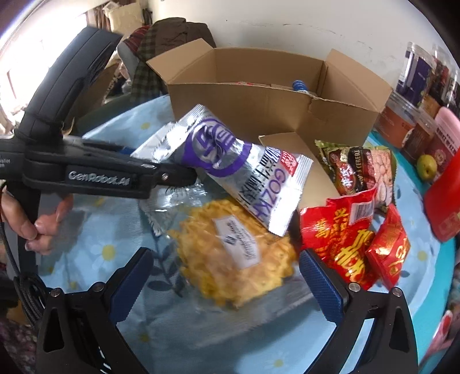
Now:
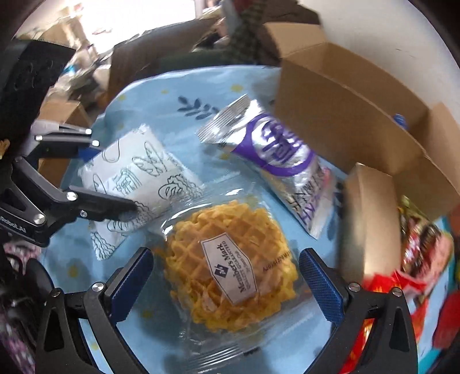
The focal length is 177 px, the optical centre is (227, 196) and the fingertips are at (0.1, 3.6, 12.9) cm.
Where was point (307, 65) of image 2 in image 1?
[196, 80]
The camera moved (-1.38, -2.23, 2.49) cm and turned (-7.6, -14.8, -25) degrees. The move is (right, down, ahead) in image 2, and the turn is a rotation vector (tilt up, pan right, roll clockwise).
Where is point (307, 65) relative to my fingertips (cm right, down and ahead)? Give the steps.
In image 1: (196, 80)
Lens distortion: too large to triangulate
Depth by eye ≈ 16.8 cm
Right of the camera ≈ 10.7 cm
Down from the camera ≈ -17.3 cm
Offset = (right, down, depth) - fingertips = (10.7, -17.3, 16.8) - (0.1, 3.6, 12.9) = (10.6, -20.9, 3.9) cm
Would the fingertips close on that exact spot? no
